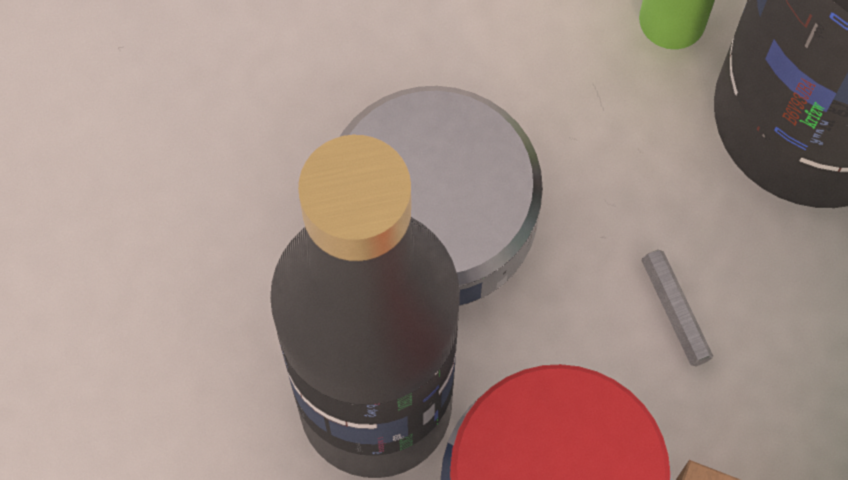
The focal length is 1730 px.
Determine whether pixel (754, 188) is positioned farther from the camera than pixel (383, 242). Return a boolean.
true

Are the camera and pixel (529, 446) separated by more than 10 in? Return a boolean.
true

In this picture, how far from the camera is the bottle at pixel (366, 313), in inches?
20.0 in from the camera.

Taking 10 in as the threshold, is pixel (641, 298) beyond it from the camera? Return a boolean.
true

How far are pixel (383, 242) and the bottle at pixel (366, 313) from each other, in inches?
It comes to 2.0 in.

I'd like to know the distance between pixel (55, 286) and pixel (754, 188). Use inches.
About 11.3 in, straight-line.

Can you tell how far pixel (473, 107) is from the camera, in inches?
Maybe 26.8 in.

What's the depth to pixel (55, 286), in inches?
That's 27.2 in.

